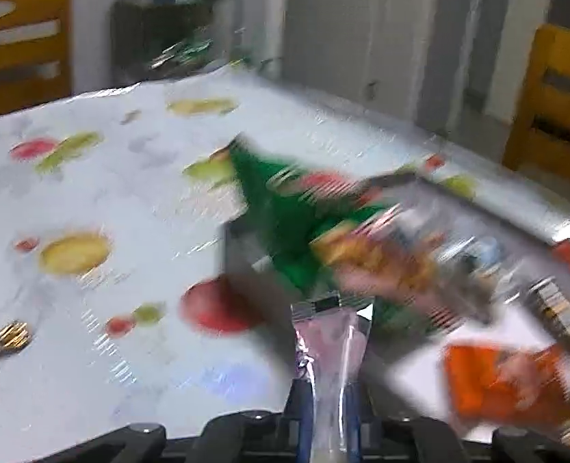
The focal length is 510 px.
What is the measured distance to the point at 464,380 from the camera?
0.24 meters

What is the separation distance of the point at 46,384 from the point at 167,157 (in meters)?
0.29

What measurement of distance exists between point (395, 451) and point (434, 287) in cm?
19.0

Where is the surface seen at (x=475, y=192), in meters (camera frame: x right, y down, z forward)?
(0.171, -0.037, 0.436)

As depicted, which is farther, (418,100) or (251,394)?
(418,100)

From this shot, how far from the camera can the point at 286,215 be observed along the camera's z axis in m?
0.27

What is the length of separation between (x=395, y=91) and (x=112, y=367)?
2436 mm

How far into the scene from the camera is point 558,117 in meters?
0.99

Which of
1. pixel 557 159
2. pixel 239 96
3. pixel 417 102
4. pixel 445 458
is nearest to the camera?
pixel 445 458

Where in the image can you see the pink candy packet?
(331, 361)

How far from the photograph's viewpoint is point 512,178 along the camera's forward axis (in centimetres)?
42.9

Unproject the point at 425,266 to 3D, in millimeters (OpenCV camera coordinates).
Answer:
(75, 18, 265)

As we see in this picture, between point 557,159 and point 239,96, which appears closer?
point 239,96

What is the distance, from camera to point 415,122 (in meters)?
2.54

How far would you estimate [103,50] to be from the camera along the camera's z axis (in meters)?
1.42

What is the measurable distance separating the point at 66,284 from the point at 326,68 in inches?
102.65

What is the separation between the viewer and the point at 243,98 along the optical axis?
0.65 m

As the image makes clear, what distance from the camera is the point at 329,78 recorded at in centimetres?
272.9
